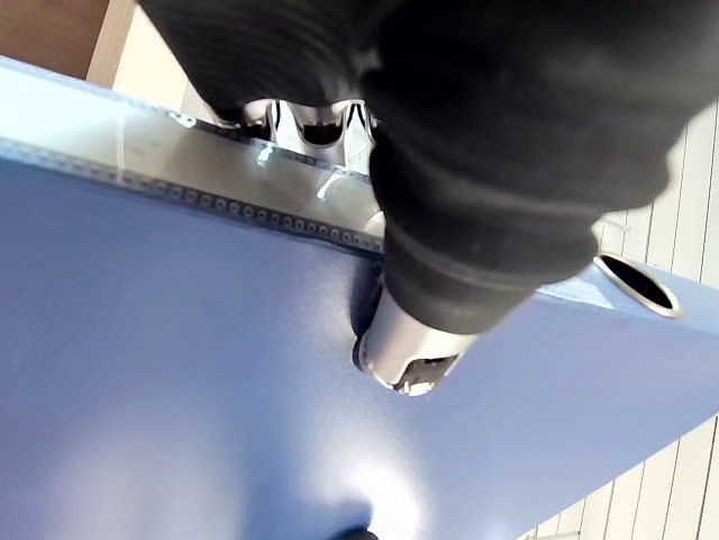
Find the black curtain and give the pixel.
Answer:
No black curtain in view, so I can't say.
Now determine: the blue cover near [170, 393] or the spot at pixel [161, 203], which is farther from the camera?
Answer:
The blue cover near [170, 393] is farther.
From where the camera is, is the spot at pixel [493, 488] the more distant one compared to the spot at pixel [205, 242]?
Answer:
Yes.
